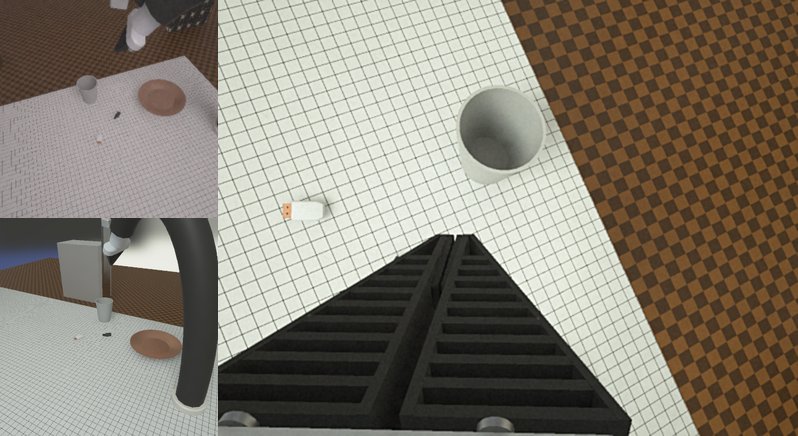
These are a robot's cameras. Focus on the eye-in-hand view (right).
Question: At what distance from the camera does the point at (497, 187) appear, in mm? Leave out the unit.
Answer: 422

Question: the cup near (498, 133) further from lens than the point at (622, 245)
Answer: No.

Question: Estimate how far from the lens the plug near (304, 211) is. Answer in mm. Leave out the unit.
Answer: 369

